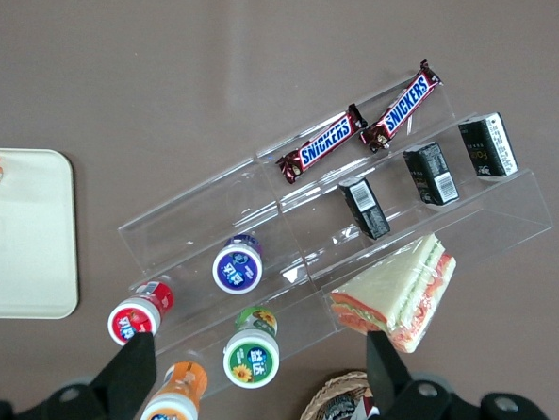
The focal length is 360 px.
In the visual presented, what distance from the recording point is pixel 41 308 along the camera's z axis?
1.931 feet

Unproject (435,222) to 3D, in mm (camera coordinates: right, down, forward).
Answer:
(242, 19, 558)

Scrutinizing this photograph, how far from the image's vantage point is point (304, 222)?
57.4 centimetres

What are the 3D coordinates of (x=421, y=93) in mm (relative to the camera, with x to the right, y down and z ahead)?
(201, -164, 507)

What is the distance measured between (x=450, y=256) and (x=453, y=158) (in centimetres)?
19.5

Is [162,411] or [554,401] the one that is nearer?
[162,411]

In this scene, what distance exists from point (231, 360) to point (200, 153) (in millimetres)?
321

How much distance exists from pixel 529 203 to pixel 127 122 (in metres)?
0.636

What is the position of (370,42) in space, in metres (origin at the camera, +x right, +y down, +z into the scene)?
(0.138, -0.252, 0.542)

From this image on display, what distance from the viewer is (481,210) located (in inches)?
22.21

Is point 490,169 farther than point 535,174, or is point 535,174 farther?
point 535,174

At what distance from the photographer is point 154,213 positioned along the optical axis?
0.573 metres

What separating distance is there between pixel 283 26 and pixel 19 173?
46.3 cm

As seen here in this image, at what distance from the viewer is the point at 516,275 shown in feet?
1.911

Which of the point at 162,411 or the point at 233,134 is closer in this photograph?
the point at 162,411

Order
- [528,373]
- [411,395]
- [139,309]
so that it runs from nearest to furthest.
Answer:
[411,395] → [139,309] → [528,373]

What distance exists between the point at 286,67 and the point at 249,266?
314 mm

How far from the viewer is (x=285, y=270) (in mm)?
581

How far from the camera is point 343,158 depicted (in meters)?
0.561

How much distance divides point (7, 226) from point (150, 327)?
34.0cm

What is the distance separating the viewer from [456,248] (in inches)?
22.21

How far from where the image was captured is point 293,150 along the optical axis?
1.708 ft

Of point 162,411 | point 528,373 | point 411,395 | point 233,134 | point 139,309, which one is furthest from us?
point 528,373
